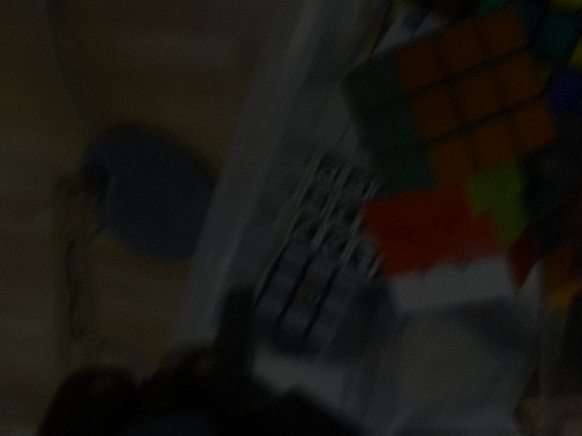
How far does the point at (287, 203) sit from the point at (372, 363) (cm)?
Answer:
13 centimeters.
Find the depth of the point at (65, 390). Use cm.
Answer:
10 centimeters.
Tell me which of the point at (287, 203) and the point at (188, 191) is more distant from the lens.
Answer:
The point at (188, 191).
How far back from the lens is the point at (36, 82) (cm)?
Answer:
54 centimeters.
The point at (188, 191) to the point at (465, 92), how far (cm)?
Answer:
37 centimeters.
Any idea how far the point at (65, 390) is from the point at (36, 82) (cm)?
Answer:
51 centimeters.
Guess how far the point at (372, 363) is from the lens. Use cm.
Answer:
39 centimeters.
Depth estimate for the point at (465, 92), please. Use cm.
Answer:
24 centimeters.
